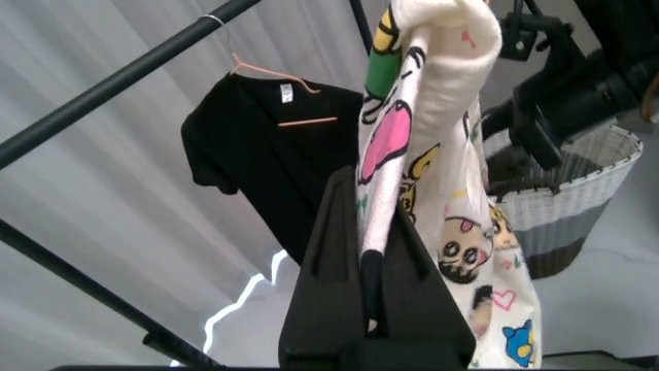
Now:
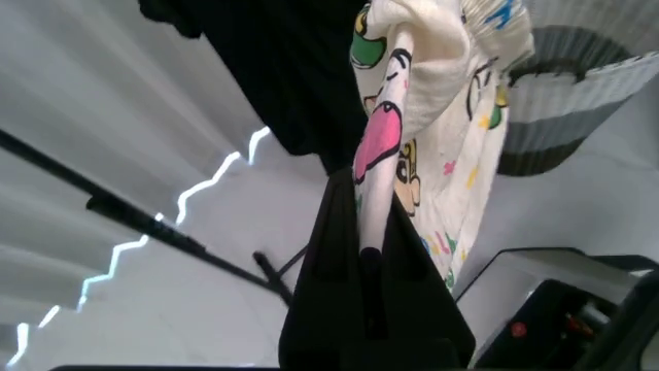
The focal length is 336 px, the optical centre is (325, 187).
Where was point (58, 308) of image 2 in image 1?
out of view
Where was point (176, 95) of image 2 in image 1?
[209, 227]
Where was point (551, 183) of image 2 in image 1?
[566, 283]
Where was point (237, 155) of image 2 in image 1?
[260, 277]
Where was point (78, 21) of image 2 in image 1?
[138, 178]
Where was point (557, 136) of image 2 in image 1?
[556, 239]
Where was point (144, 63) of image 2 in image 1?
[185, 204]
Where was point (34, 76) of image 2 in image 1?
[97, 224]
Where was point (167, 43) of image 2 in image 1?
[204, 186]
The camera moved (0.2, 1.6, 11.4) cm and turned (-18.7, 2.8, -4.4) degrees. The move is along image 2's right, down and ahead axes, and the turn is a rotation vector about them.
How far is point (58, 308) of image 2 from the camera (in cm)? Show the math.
Same point in image 1: out of view, so can't triangulate
Depth ≈ 135.7 cm
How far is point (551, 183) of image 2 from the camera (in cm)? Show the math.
Same point in image 1: (566, 283)
Lens distortion: small
Without the rotation = (566, 283) rotated by (18.7, -2.8, 4.4) degrees = (529, 186)
Disparity in x = 529 - 551 = -22 px
Pixels from centre = 529 - 325 = 204 px
Depth = (focal length × move right - pixels from centre × move ahead) / disparity = (336 × 0.2 - 204 × 11.4) / (-22) = (67.2 - 2325.6) / (-22) = -2258.4 / (-22) = 102.7 cm
